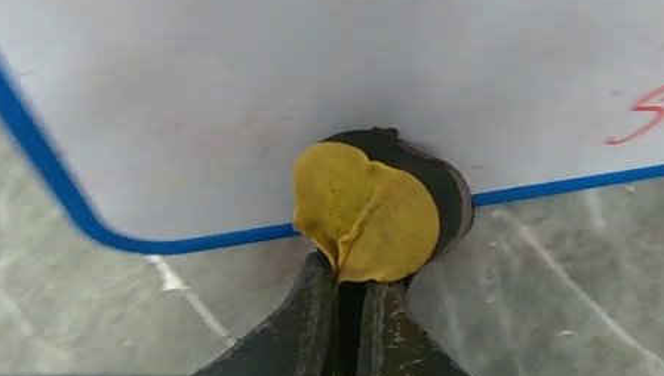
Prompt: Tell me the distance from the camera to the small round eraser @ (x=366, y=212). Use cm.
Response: Around 12.2 centimeters

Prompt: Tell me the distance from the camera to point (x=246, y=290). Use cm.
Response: Around 16.7 centimeters

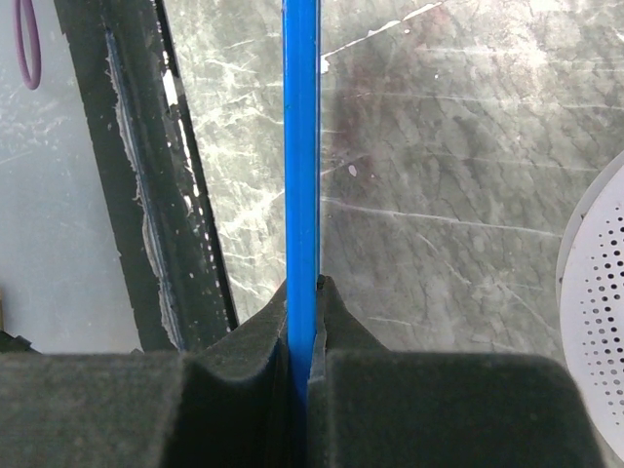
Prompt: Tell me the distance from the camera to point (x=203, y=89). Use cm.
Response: Around 35.7 centimeters

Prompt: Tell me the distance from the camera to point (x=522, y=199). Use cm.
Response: Around 24.8 centimeters

